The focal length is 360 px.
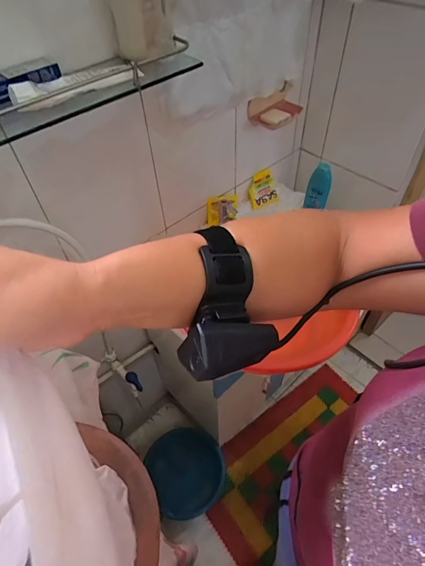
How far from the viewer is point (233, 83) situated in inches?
32.20

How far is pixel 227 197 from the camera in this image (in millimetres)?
975

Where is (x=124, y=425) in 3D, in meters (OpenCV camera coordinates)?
(-0.324, 0.523, 1.342)

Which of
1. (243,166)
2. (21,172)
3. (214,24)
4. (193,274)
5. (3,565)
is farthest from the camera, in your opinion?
(243,166)

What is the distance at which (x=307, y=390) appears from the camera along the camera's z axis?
4.756 feet

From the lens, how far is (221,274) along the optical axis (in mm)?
242

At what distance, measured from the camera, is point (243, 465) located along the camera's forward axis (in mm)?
1282

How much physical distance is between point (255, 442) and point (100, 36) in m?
1.292

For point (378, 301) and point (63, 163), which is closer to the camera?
point (378, 301)

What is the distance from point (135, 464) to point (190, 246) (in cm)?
30.6

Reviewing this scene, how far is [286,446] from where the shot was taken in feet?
4.276

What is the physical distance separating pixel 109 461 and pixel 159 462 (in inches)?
34.23

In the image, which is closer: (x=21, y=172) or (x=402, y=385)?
(x=402, y=385)

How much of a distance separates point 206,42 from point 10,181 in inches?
17.57

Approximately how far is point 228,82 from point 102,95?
386 mm

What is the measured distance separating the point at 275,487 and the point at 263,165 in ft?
3.427

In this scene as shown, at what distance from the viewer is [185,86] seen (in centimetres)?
75.1

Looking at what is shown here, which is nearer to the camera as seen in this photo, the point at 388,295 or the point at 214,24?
the point at 388,295

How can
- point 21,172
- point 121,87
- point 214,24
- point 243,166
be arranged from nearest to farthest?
point 121,87
point 21,172
point 214,24
point 243,166

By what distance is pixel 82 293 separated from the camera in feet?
0.646

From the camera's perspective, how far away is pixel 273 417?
4.624 feet

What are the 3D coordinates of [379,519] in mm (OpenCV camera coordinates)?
(114, 161, 248)

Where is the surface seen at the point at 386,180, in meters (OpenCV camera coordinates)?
(0.464, -0.273, 0.972)
